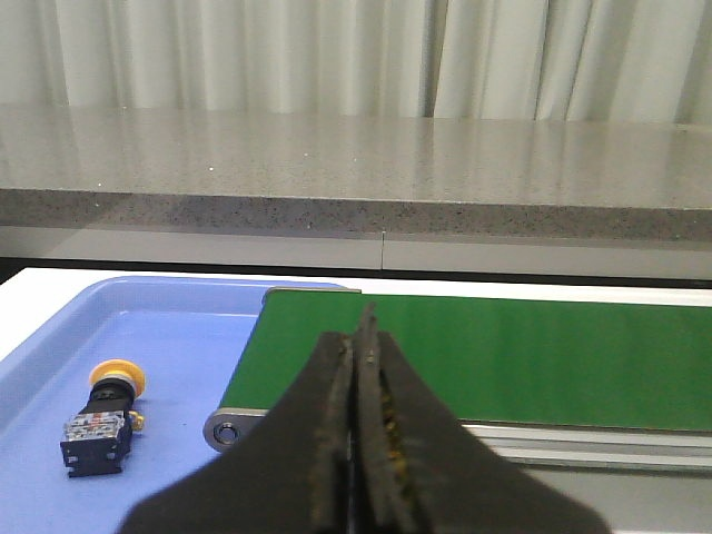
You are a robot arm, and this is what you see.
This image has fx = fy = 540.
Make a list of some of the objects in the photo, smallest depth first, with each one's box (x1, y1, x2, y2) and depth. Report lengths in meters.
1. green board: [221, 290, 712, 432]; 0.358 m
2. blue tray: [0, 277, 334, 534]; 0.501 m
3. white curtain: [0, 0, 712, 125]; 1.122 m

